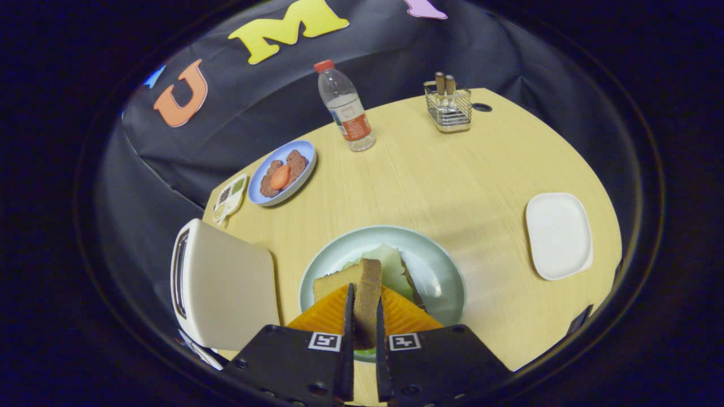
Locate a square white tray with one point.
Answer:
[559,235]

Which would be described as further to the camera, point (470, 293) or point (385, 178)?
point (385, 178)

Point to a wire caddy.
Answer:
(448, 108)

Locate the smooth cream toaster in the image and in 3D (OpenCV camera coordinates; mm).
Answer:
(225, 282), at (-174, 107, 152)

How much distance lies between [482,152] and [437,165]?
10.0cm

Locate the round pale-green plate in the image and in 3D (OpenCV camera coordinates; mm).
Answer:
(435,265), at (80, 79, 193)

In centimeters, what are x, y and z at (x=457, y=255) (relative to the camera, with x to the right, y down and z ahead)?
(11.4, 7.0, 20.1)

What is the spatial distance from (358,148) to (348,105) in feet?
0.371

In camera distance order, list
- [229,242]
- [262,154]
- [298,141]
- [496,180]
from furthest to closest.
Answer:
1. [262,154]
2. [298,141]
3. [496,180]
4. [229,242]

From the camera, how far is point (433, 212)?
24.6 cm

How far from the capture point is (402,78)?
1.603 ft

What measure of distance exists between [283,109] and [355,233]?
1.912 ft

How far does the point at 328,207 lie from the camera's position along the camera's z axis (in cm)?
31.2

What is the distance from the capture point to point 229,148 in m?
0.540

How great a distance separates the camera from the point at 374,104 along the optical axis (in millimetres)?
571

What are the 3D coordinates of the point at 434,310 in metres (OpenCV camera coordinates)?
(0.077, 0.136, 0.167)

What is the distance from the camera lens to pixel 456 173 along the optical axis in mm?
266

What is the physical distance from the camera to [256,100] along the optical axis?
432mm

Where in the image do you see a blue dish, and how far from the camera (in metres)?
(283, 173), 0.375 metres

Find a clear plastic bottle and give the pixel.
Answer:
(345, 108)

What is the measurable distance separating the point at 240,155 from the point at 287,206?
49.0cm

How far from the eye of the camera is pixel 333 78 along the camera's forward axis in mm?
218

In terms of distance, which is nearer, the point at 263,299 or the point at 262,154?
the point at 263,299
